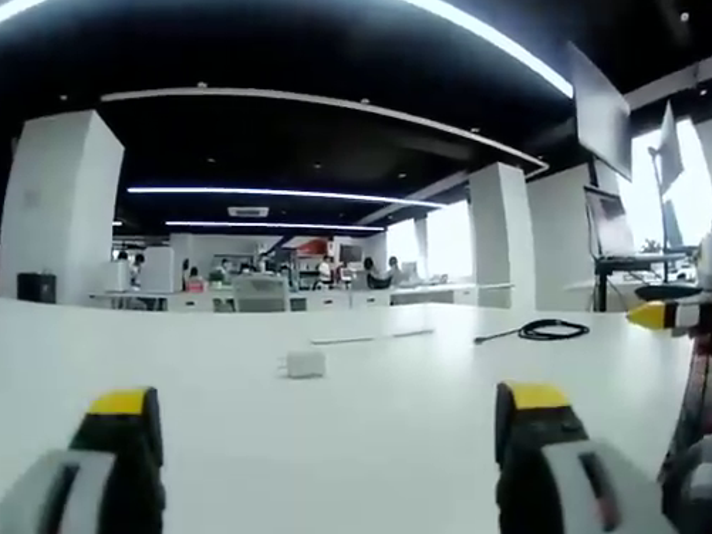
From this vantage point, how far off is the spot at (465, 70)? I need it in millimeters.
Around 2374mm.
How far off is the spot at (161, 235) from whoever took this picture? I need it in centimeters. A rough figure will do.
Approximately 490cm.
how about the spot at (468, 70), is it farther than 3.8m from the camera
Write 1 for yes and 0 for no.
0
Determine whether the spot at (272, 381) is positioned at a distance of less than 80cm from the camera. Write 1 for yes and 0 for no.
1
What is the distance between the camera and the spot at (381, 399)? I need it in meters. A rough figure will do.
0.30m.
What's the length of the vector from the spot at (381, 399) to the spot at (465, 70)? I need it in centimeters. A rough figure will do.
Roughly 313cm.
